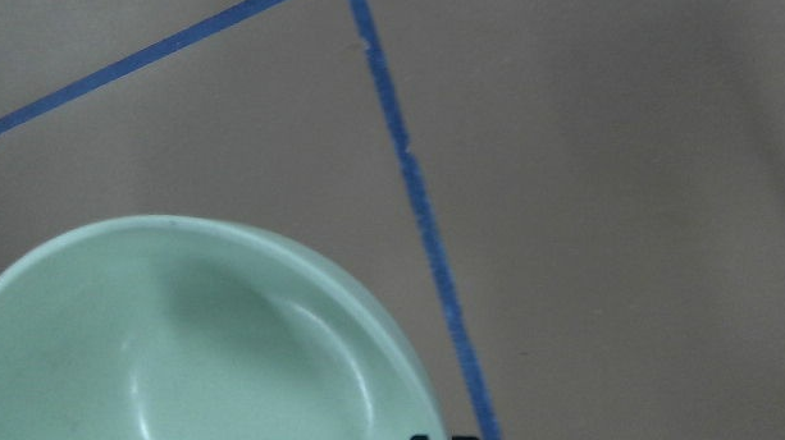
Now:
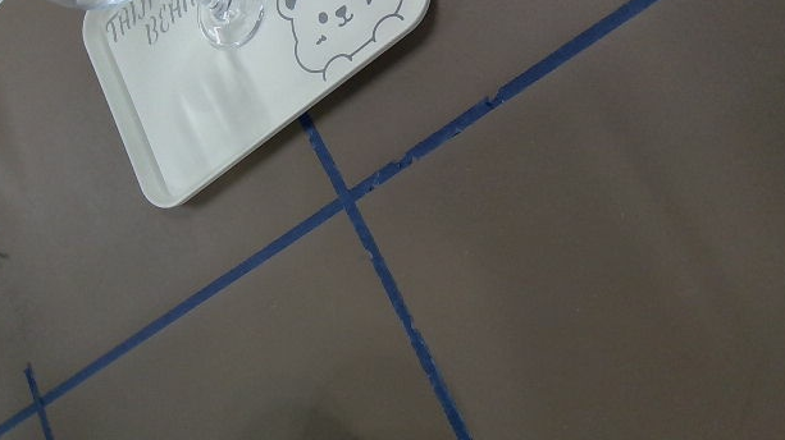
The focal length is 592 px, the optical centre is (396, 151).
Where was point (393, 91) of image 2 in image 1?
out of view
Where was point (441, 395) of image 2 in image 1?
[427, 244]
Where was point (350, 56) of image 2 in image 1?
out of view
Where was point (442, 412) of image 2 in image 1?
[425, 265]
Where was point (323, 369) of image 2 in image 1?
[272, 187]
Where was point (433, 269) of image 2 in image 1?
[453, 76]
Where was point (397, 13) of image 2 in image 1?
out of view
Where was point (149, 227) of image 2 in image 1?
out of view
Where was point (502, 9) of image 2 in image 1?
out of view
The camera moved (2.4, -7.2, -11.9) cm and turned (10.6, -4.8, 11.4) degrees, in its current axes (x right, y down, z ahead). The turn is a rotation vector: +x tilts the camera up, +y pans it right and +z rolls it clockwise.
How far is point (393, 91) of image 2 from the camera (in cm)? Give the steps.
Same point in image 1: out of view, so can't triangulate
Depth by eye ≈ 43.0 cm
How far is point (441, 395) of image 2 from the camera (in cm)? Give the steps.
Same point in image 1: (427, 244)
Lens distortion: small
Without the rotation = (427, 244) rotated by (-10.6, 4.8, -11.4) degrees = (510, 348)
Shift in x = 510 − 441 = 69 px
Pixels from centre = 510 − 396 = 114 px
Depth = (focal length × move right − pixels from centre × move ahead) ÷ shift = (592 × 2.4 − 114 × (-11.9)) ÷ 69 = (1420.8 − (-1356.6)) ÷ 69 = 2777.4 ÷ 69 = 40.3 cm
